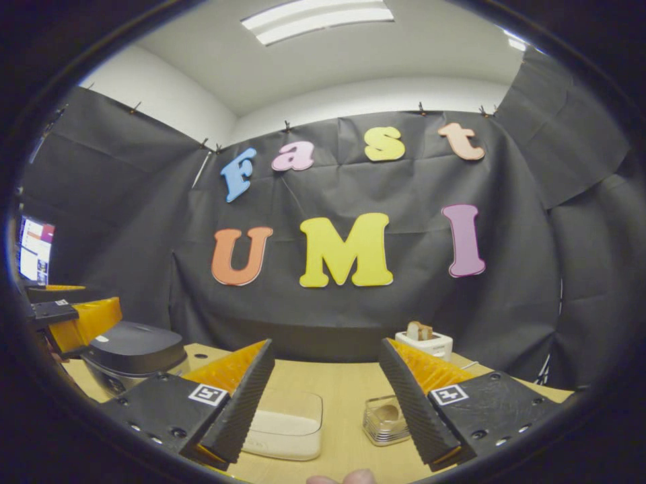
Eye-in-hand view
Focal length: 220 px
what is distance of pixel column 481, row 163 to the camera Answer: 73.9 cm
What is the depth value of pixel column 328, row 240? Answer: 86.1 cm
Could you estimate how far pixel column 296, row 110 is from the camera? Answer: 195.4 cm
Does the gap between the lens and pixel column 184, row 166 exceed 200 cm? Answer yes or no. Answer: no
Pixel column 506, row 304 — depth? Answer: 56.8 cm
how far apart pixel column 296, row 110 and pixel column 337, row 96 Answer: 46.5 cm
